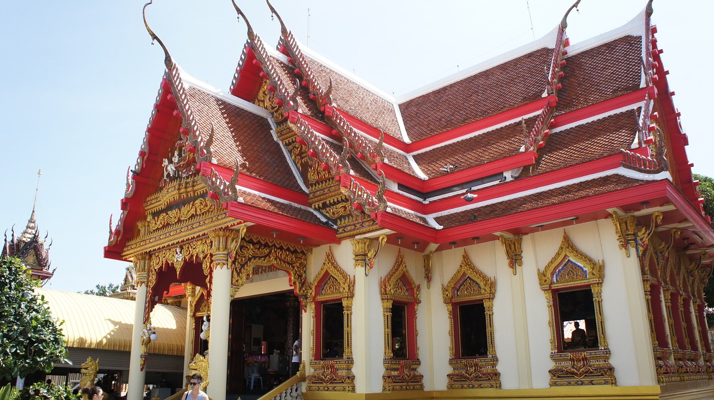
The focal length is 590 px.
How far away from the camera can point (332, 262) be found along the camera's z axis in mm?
10539

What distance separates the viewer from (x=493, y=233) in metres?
9.88

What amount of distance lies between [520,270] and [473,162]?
2.56 meters

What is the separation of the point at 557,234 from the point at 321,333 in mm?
4441

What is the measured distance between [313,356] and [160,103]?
5.60 m

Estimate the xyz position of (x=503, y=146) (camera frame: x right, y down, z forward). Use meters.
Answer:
(2.92, -1.07, 11.77)

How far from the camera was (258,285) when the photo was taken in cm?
1256

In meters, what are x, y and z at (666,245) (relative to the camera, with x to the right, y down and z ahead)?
(5.50, 0.81, 10.45)

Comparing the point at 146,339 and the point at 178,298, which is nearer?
the point at 146,339

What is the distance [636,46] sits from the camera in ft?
40.2

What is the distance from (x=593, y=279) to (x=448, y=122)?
567cm

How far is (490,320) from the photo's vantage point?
33.4ft

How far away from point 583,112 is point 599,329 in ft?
14.4

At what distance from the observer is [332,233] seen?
10422 mm

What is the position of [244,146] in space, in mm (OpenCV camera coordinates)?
(-2127, -1018, 11148)

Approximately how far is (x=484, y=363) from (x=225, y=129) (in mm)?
6340

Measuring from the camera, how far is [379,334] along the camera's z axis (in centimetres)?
994

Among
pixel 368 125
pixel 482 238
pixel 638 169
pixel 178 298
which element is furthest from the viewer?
pixel 178 298

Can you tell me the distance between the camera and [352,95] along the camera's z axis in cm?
1428

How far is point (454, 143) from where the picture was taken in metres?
13.1

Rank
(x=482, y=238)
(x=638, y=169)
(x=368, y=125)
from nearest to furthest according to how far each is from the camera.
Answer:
(x=638, y=169), (x=482, y=238), (x=368, y=125)

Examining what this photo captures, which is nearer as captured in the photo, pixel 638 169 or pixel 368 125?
pixel 638 169

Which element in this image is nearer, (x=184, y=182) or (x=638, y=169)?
(x=638, y=169)
